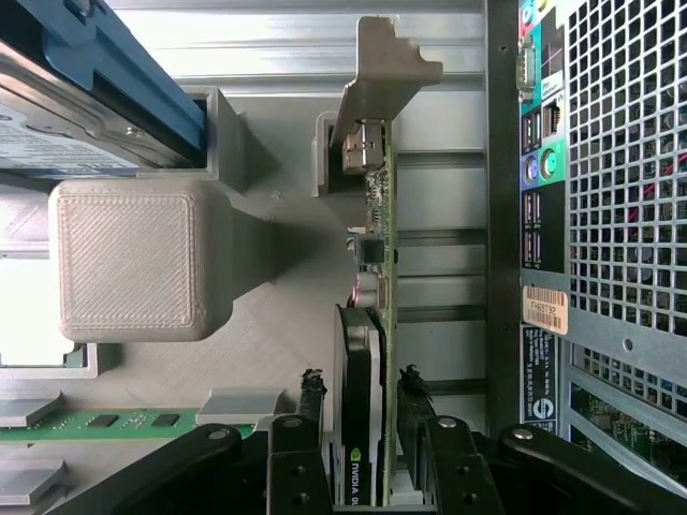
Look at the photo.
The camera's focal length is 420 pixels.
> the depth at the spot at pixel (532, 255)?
around 19.0cm
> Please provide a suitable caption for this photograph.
A robotic gripper positions a computer expansion card above the open interior of a desktop computer.
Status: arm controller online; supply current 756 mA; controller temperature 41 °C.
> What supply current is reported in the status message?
756 mA
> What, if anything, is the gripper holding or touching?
An NVIDIA graphics card
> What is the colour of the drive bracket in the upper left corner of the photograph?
The drive bracket is blue.
